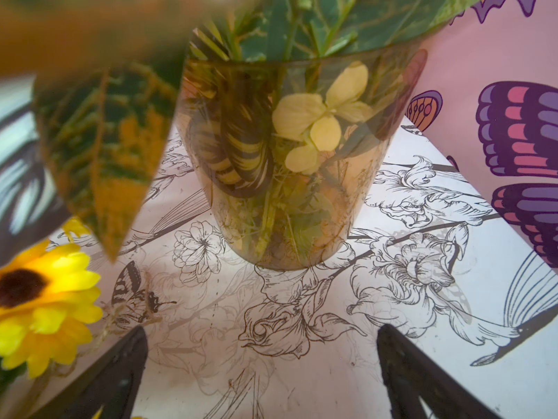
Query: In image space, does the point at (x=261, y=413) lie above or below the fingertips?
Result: Below
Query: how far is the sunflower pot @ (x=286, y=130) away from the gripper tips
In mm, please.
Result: Approximately 83 millimetres
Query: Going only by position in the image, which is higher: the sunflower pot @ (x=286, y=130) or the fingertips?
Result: The sunflower pot @ (x=286, y=130)
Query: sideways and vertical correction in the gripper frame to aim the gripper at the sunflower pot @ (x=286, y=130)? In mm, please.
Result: 10 millimetres to the right and 70 millimetres up
